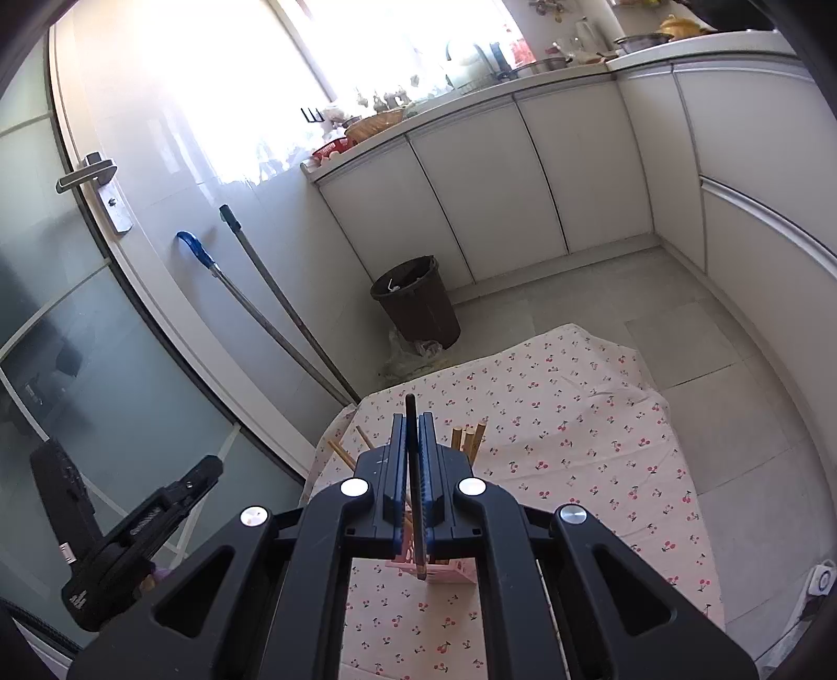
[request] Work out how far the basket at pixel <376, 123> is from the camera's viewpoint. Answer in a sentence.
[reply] The basket at pixel <376, 123> appears at a camera distance of 1.008 m.
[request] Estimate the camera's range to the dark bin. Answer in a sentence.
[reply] In camera coordinates, the dark bin has a depth of 1.058 m.
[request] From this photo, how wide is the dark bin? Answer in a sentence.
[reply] The dark bin measures 0.216 m across.
